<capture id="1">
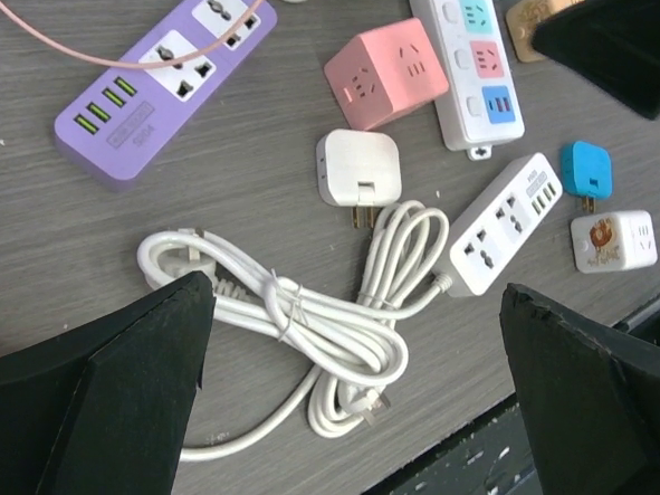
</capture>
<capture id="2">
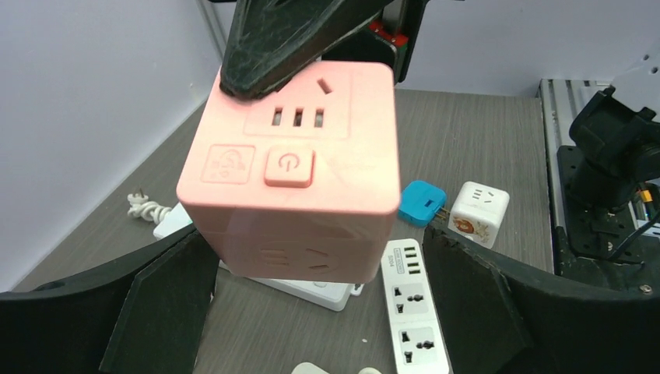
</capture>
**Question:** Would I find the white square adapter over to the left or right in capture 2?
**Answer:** right

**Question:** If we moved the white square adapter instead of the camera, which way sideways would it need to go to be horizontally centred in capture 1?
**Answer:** left

